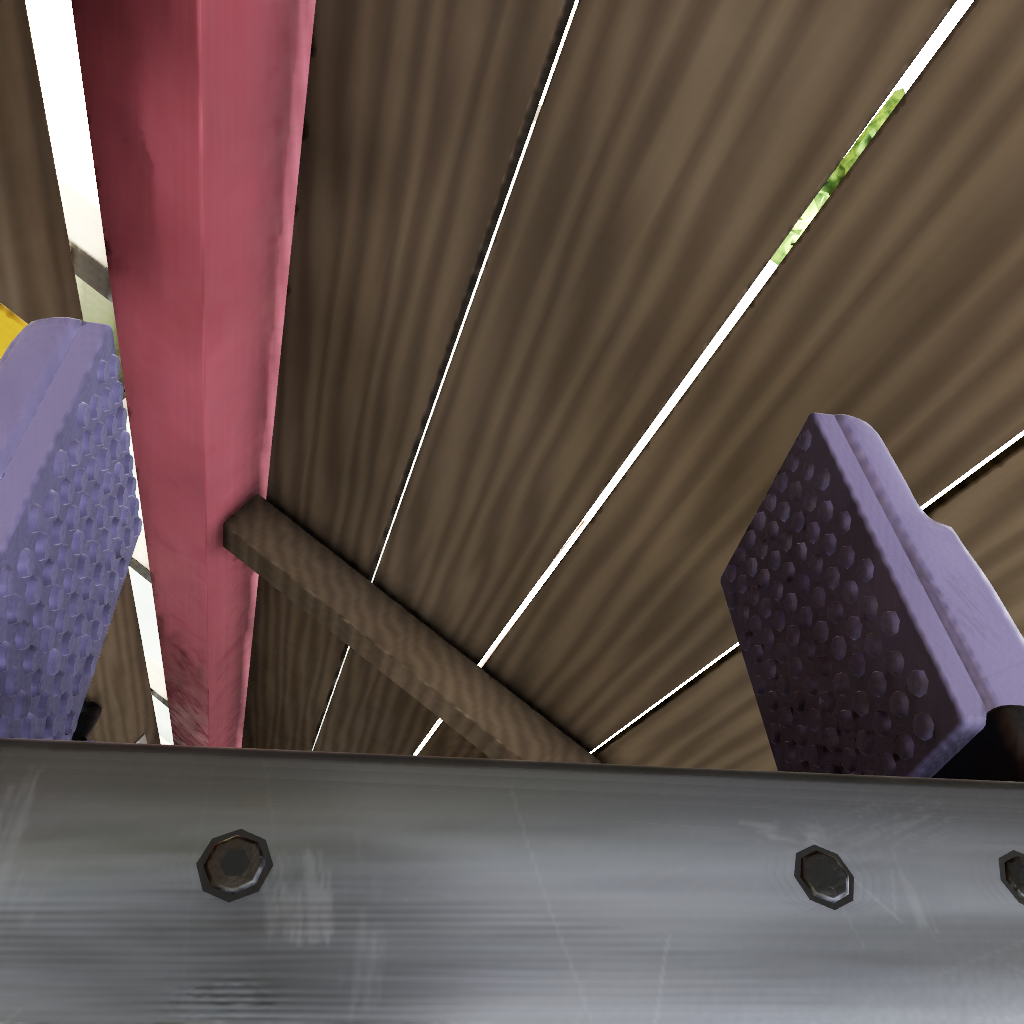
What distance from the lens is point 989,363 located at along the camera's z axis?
38.7 cm

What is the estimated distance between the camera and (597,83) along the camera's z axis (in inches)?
15.92

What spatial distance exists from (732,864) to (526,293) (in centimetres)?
47.4

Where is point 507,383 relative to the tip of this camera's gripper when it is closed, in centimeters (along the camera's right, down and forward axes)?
(0.4, -7.8, 44.3)

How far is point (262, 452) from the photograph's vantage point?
835 mm

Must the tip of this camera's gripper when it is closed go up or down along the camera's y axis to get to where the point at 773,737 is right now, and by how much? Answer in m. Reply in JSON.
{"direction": "down", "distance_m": 0.039}

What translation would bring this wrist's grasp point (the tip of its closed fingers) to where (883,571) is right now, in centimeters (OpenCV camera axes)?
(5.2, 1.3, -2.5)

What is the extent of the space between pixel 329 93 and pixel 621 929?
52.4cm

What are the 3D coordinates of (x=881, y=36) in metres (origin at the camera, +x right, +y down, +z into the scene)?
(0.139, -0.179, 0.329)

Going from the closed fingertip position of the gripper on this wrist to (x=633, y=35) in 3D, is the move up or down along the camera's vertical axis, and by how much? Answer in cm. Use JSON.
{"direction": "up", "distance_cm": 20.2}

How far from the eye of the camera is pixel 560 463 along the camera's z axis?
1.957ft

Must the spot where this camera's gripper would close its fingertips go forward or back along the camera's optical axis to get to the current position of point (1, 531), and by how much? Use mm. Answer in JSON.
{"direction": "back", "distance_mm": 48}

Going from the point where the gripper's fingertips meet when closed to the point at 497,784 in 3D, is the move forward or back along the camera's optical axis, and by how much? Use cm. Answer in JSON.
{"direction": "back", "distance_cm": 6.4}

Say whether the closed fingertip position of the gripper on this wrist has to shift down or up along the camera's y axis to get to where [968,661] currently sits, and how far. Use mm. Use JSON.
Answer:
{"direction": "down", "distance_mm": 22}

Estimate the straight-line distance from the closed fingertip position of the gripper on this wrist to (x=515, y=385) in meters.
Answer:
0.446

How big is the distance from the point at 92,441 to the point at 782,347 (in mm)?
392

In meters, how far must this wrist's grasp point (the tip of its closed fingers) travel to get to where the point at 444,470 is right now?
0.552

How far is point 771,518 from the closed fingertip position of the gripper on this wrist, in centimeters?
4.8

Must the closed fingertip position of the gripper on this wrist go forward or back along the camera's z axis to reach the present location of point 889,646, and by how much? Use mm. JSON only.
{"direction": "back", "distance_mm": 28}

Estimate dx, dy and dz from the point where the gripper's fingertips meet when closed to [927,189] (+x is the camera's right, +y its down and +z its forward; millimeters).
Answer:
(176, -125, 224)
